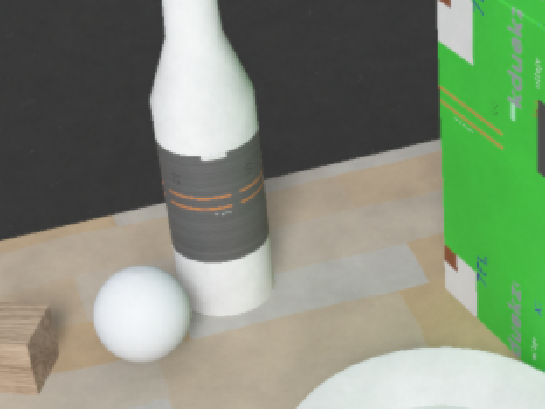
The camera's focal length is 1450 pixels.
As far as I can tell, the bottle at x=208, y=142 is 0.823 m from the camera.
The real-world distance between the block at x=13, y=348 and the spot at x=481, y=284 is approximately 0.271 m.
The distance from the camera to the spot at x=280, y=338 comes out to 0.867 m.
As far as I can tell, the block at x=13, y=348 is 0.827 m from the camera.
